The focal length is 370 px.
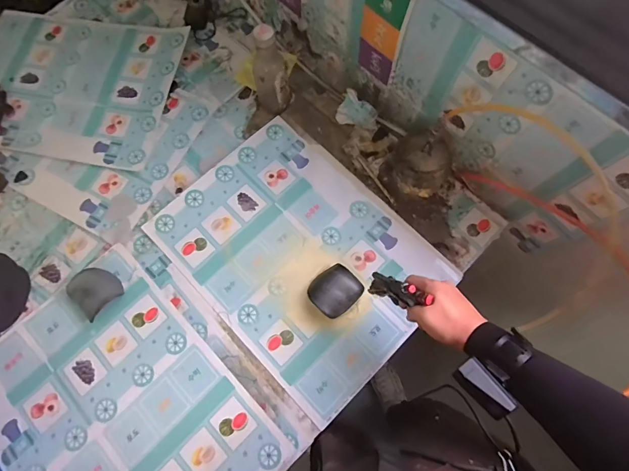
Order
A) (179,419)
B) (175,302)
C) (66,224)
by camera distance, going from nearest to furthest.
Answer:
(179,419) → (175,302) → (66,224)

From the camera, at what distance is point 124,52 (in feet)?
3.11

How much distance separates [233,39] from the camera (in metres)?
0.96

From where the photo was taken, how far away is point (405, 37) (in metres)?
0.66

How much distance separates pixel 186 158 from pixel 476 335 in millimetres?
694

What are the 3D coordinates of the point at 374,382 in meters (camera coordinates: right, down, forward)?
(0.224, 0.554, 1.403)

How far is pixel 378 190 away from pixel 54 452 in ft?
2.57

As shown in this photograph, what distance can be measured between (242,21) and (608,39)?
32.62 inches

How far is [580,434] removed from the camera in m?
0.41

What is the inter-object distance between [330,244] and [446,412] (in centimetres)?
36.9

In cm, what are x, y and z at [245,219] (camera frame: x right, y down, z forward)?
(-14.8, -3.5, 79.9)

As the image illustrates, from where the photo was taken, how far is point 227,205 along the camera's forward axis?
2.636 ft

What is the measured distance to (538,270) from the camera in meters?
0.84

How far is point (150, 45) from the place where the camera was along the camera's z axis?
0.95 metres

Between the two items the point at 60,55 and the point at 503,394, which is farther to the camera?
the point at 60,55

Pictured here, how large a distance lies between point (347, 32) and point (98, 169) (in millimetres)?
626

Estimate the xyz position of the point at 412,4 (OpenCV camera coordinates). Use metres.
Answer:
(0.158, -0.372, 0.602)

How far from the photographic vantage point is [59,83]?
935mm

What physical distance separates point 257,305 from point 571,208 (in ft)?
1.96

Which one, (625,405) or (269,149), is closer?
(625,405)

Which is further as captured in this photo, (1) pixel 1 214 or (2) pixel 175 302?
(1) pixel 1 214

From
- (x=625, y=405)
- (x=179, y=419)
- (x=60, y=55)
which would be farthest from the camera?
(x=60, y=55)

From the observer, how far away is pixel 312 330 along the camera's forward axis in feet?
2.38
